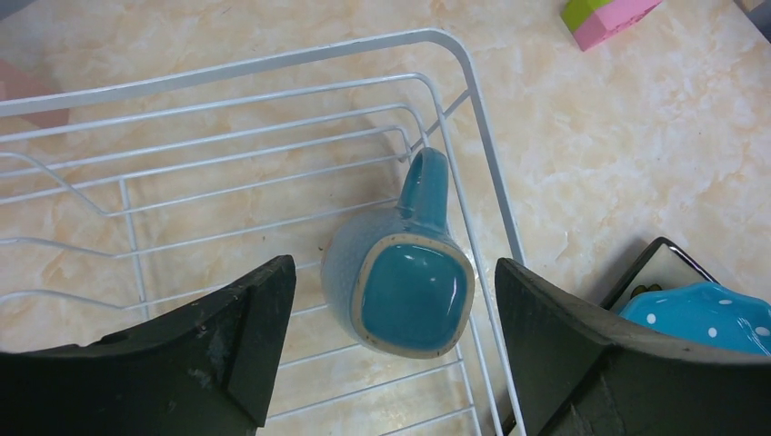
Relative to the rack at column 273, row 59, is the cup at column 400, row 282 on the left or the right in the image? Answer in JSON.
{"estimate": "right"}
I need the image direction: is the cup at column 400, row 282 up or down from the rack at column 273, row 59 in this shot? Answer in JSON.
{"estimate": "down"}
